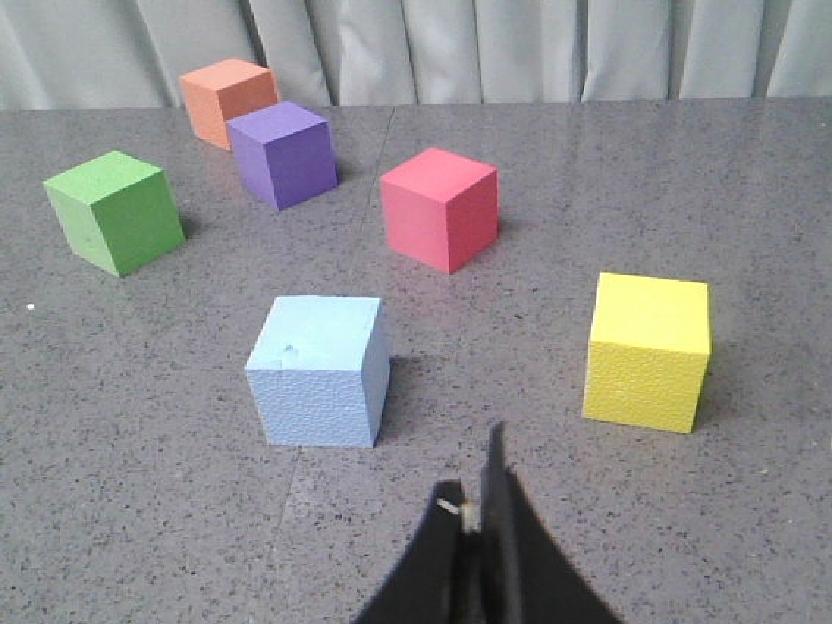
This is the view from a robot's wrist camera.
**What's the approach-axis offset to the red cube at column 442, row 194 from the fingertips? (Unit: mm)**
398 mm

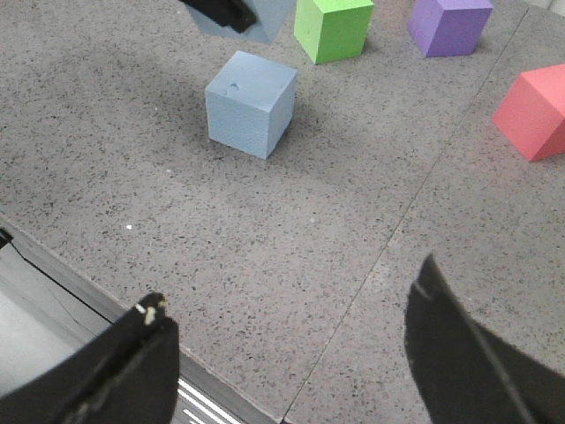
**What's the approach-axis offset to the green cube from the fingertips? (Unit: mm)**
393 mm

